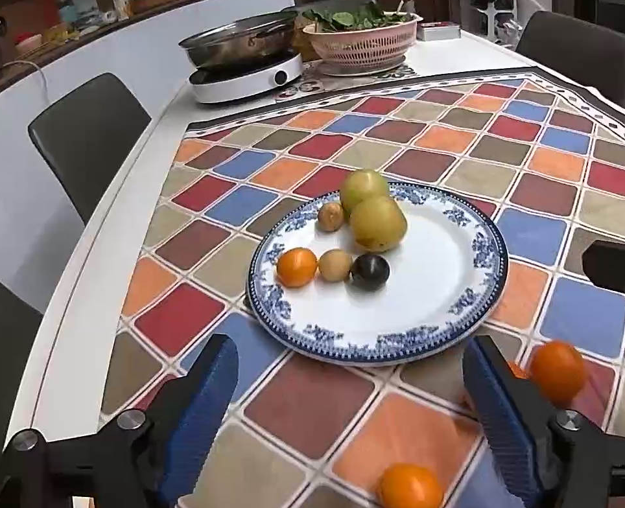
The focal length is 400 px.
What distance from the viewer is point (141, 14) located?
5.071 ft

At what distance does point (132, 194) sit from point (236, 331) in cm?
34.3

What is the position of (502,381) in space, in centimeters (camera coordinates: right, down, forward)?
(4.6, 3.2, 8.7)

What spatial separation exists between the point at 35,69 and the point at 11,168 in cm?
37.2

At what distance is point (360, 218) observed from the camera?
32.9cm

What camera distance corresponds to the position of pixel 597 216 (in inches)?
12.71

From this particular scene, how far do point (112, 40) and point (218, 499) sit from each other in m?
1.914

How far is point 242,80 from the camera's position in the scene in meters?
0.704

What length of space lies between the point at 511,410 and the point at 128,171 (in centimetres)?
67.3

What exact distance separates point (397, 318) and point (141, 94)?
1.944m

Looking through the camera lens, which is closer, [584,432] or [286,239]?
[584,432]

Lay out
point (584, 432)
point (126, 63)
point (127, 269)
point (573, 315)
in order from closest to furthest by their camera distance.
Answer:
point (584, 432), point (573, 315), point (127, 269), point (126, 63)

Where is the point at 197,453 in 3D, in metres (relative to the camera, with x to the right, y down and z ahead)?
(-0.028, 0.047, 0.083)

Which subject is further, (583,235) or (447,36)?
(447,36)

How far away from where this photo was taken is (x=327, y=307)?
0.309m

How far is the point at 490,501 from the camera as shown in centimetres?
17.6

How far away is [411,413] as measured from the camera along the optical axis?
23.3 centimetres

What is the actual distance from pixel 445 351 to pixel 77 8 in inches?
96.07

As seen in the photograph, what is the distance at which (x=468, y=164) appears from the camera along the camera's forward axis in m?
0.430

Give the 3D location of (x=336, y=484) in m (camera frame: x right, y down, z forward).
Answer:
(0.011, 0.136, 0.207)

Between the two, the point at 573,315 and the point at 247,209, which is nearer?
the point at 573,315

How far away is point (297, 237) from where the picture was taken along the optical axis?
0.375 meters

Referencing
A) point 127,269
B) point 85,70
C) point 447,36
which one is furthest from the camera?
point 85,70
